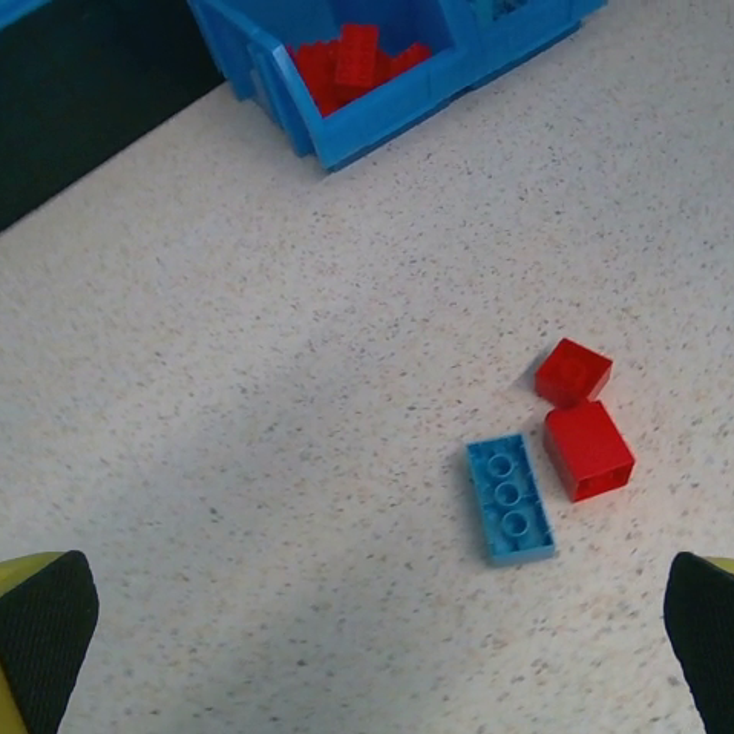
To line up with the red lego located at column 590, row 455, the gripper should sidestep right.
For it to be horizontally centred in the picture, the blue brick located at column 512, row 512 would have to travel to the left.
